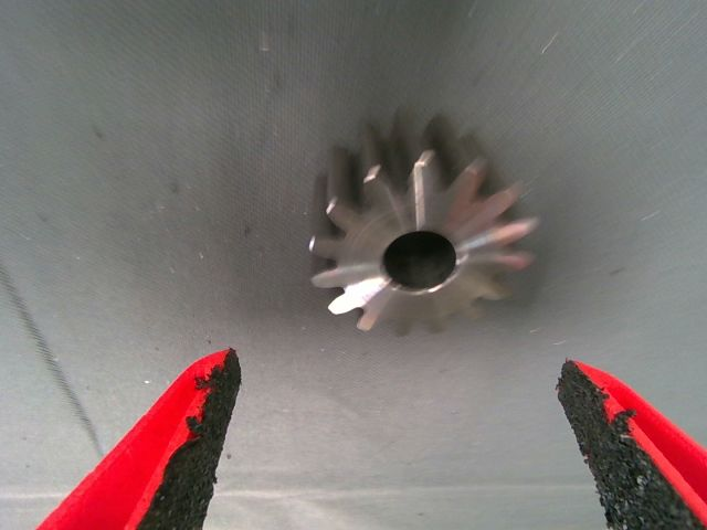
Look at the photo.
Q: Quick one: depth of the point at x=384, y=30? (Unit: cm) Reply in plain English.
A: That's 7.9 centimeters.
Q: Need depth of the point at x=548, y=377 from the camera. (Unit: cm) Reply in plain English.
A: Roughly 14.8 centimeters.
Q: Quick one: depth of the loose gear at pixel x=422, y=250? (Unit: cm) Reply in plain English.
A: 8.6 centimeters or so.
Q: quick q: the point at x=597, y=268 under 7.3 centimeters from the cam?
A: no
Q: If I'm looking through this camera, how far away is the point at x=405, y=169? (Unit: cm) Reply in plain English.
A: Roughly 9.2 centimeters.
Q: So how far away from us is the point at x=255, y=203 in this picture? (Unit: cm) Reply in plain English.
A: Roughly 9.9 centimeters.
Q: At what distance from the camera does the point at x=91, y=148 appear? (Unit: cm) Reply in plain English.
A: Around 8.9 centimeters.
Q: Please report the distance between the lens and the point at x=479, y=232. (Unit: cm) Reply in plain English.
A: Around 7.9 centimeters.
